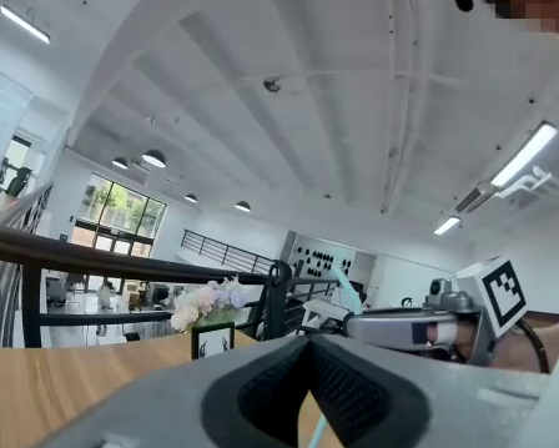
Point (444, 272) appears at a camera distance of 413.0cm.
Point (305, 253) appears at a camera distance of 625.9cm.
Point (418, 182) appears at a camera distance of 330.3cm.
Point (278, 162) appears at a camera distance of 502.6cm.
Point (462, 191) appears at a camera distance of 272.6cm.
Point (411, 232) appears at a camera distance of 485.5cm.
